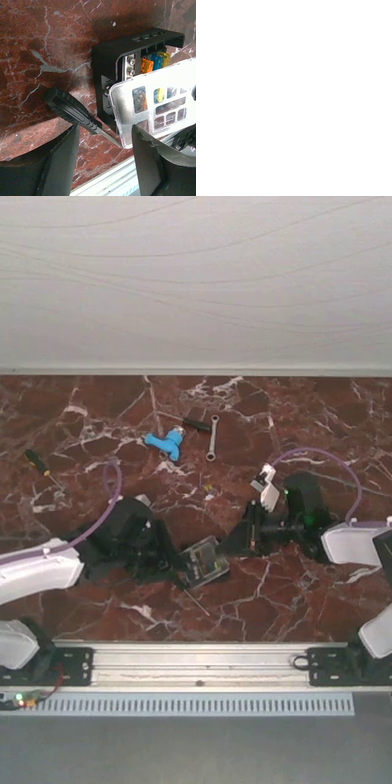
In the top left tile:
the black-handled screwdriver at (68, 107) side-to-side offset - 2.4 cm left
